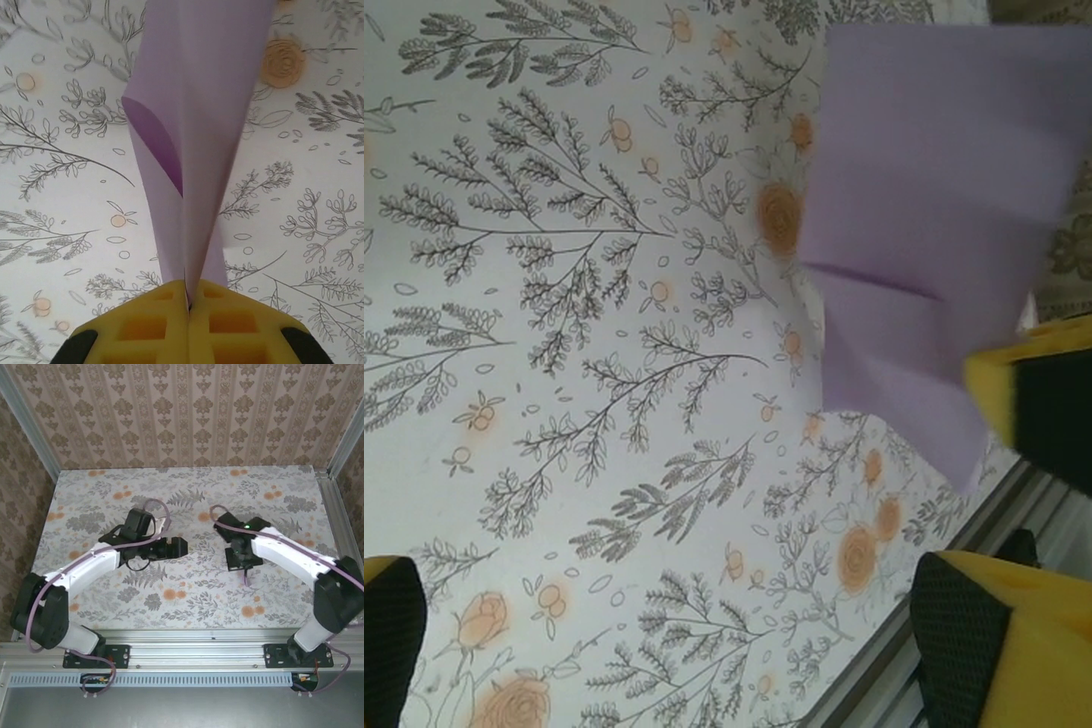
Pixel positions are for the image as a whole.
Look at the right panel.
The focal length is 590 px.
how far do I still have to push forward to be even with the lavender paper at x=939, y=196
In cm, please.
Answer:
16.6 centimetres
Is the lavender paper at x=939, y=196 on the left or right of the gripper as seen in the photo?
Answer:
right
